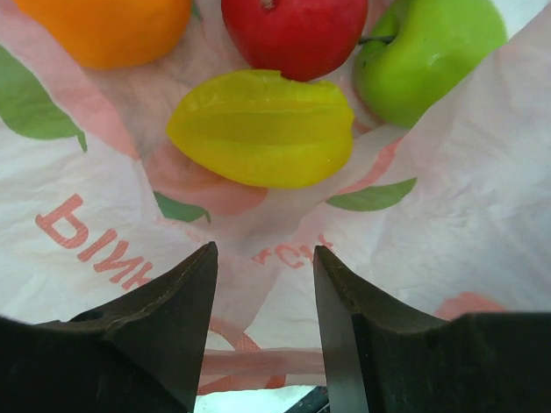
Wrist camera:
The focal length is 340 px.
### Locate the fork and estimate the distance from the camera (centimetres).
not in the image

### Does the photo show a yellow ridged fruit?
yes

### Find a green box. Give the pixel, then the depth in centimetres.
no green box in this image

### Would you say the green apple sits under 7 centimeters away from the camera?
no

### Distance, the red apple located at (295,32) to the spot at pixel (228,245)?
12.3 centimeters

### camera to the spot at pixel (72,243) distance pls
17.9 centimeters

